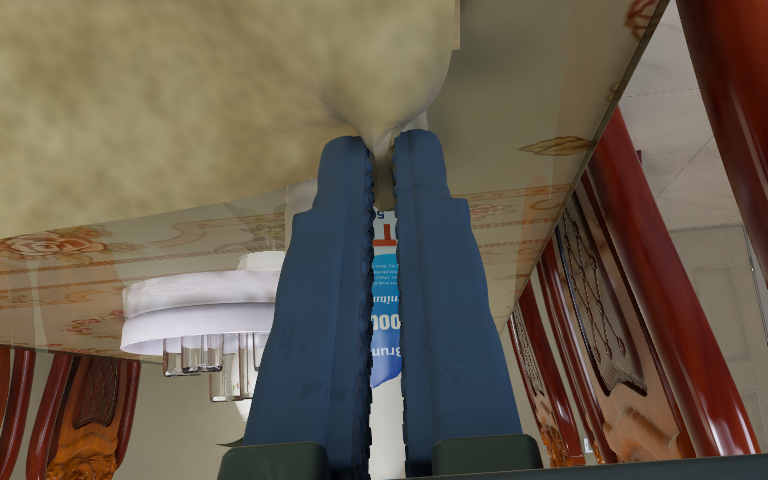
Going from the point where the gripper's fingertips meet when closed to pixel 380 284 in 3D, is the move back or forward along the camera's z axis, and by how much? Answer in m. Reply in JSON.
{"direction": "forward", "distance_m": 0.208}

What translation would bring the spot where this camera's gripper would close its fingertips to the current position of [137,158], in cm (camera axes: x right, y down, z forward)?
(-6.8, -0.3, 1.3)

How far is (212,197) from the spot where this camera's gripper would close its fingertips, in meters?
0.052

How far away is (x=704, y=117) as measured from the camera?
7.755 feet

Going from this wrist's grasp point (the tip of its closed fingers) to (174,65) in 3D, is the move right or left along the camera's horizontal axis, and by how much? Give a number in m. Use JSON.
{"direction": "left", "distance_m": 0.054}

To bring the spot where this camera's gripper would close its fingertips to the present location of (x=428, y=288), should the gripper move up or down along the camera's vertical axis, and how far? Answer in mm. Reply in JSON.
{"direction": "down", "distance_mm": 27}

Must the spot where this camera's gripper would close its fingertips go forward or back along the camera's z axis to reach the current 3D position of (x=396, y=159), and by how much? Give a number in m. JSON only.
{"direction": "back", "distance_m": 0.019}

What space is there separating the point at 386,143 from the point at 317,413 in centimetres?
8.8

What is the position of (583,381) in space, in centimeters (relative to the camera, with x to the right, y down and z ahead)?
(26.7, 19.0, 87.6)

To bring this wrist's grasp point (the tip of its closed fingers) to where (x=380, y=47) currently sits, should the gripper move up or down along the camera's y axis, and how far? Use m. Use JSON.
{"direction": "up", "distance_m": 0.021}

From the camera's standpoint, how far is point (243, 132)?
0.171 metres

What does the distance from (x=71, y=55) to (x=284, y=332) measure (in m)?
0.118

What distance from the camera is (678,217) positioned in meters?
3.764

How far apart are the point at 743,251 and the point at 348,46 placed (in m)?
4.467

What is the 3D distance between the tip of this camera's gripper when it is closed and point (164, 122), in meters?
0.060

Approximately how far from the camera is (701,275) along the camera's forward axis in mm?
4019

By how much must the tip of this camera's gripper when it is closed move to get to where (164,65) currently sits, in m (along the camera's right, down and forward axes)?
(-0.057, -0.026, 0.002)

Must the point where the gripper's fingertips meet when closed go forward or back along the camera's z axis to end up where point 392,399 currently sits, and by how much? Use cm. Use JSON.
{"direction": "forward", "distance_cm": 20.2}

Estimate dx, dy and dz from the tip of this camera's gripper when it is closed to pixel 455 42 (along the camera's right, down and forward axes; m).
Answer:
(0.029, -0.059, 0.094)

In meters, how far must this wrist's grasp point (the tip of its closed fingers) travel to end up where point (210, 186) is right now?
0.051
